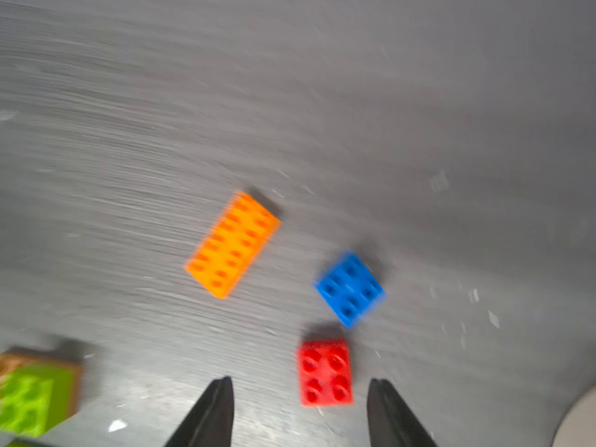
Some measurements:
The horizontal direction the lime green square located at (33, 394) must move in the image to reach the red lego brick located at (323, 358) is right.
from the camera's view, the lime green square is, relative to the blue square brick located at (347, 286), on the left.
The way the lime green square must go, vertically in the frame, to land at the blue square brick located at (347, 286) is up.
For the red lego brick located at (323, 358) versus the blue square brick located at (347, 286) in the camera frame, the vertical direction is down.
